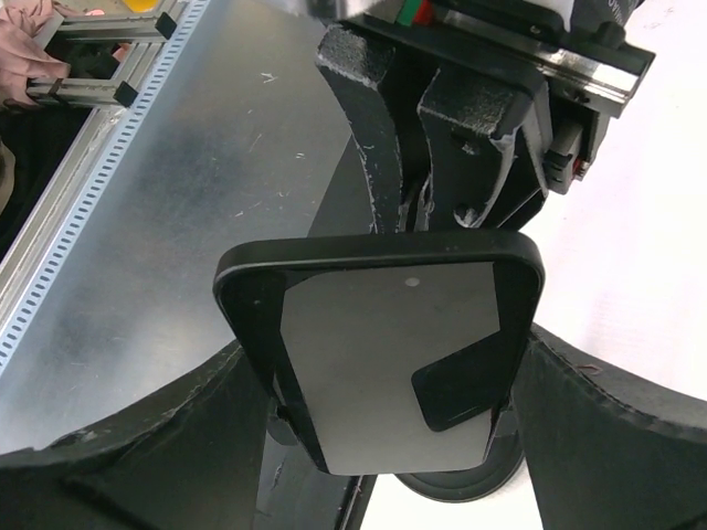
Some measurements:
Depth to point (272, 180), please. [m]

0.516

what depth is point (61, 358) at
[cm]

54.0

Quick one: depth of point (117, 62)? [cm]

74.8

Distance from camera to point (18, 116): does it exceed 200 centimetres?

No

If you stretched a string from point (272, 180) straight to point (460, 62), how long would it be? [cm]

43.2

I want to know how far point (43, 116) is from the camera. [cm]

79.1

